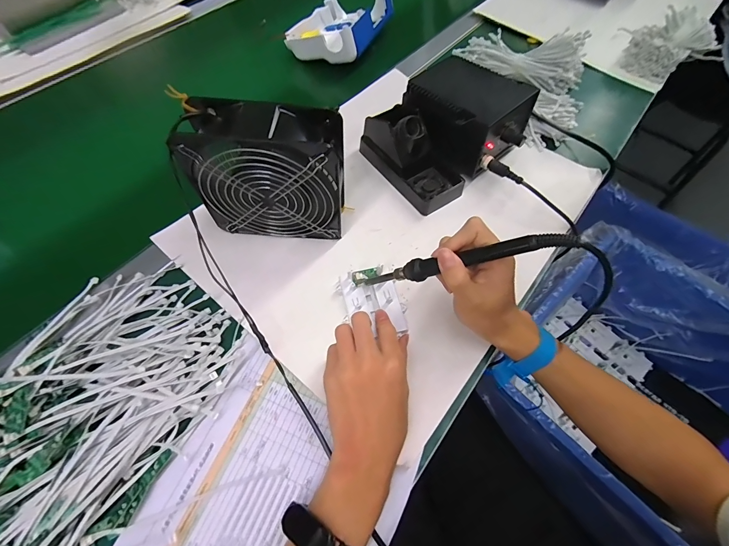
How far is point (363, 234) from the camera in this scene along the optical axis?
1.388ft

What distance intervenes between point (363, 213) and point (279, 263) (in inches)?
5.26

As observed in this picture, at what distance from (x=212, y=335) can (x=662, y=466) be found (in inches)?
18.04

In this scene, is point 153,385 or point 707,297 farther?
point 707,297

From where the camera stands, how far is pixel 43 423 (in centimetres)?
28.8

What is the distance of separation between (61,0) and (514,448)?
1.11 meters

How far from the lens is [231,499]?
283 mm

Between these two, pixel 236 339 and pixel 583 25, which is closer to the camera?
pixel 236 339

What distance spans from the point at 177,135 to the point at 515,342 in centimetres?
36.3

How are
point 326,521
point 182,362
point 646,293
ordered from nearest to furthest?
point 326,521, point 182,362, point 646,293

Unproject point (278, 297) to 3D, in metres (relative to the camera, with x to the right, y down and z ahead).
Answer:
(-0.093, 0.027, 0.359)

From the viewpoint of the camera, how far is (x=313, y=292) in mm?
369

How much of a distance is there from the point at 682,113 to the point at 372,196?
1.25 meters

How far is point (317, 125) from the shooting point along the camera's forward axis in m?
0.32

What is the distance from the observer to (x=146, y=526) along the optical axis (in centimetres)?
27.1

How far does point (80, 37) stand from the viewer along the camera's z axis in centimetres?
58.8

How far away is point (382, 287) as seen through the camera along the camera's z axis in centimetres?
37.1

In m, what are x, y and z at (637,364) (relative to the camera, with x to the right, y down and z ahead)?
(0.582, 0.196, 0.702)

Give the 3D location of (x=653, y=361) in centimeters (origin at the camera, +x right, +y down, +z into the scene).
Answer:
(61.6, 19.0, 70.2)

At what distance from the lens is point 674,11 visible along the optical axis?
588mm

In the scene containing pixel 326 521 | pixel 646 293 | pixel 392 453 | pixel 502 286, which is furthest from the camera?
pixel 646 293

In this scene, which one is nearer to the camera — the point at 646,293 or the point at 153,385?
the point at 153,385

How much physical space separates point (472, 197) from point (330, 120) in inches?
9.30
